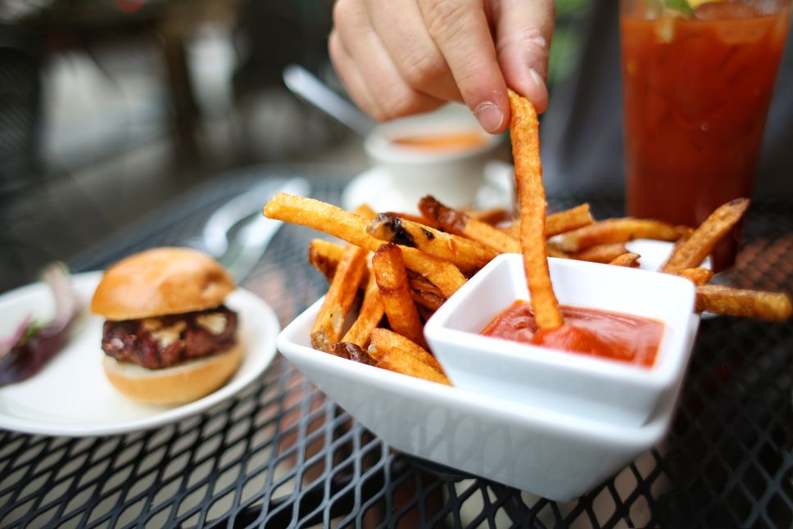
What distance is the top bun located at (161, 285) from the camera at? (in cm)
Around 34.5 cm.
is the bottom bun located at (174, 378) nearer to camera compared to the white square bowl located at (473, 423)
No.
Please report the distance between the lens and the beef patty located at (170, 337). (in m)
Around 0.352 m.
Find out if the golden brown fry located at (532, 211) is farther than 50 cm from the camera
No.
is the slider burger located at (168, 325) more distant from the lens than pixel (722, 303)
Yes.
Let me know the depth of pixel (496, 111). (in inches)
Around 10.8 in.
